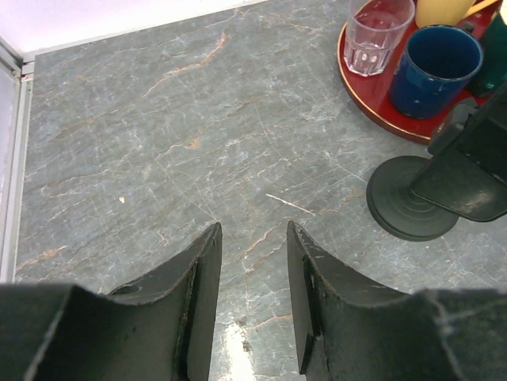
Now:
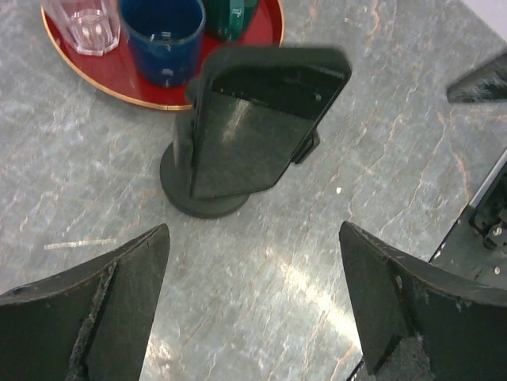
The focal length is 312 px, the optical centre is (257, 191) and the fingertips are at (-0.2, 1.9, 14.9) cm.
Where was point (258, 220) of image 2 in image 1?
[445, 262]
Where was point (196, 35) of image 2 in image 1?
[464, 79]
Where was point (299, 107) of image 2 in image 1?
out of view
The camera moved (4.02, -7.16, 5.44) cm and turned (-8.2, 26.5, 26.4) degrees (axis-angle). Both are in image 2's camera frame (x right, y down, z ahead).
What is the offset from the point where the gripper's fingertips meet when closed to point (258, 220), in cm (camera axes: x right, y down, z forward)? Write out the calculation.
Match in image 1: (445, 262)
Lens distortion: small
Without the rotation = (445, 262) rotated by (8.2, -26.5, -26.4) degrees = (286, 163)
Disparity in y = 163 - 220 = -57 px
Pixels from centre = 163 - 191 = -28 px
Depth = (focal length * move down - pixels from centre * move ahead) / disparity = (312 * (-7.16) - (-28) * 5.44) / (-57) = (-2233.92 - (-152.32)) / (-57) = -2081.6 / (-57) = 36.5 cm
Right of the camera = (x - centre x) * depth / focal length = (258 - 257) * 36.5 / 312 = 0.1 cm
Down from the camera = (y - centre y) * depth / focal length = (220 - 191) * 36.5 / 312 = 3.4 cm
Offset = (right, down, depth) - fingertips = (0.1, 3.4, 36.5) - (-0.2, 1.9, 14.9) = (0.3, 1.5, 21.6) cm
Between the fingers? no
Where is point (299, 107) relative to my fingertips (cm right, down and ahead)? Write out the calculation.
Match in image 1: out of view, so can't triangulate
Depth: about 17.0 cm
Right of the camera = (x - centre x) * depth / focal length = (299 - 257) * 17.0 / 312 = 2.3 cm
Down from the camera = (y - centre y) * depth / focal length = (107 - 191) * 17.0 / 312 = -4.6 cm
Offset = (right, down, depth) - fingertips = (2.3, -4.6, 17.0) - (-0.2, 1.9, 14.9) = (2.5, -6.5, 2.1) cm
Between the fingers? no
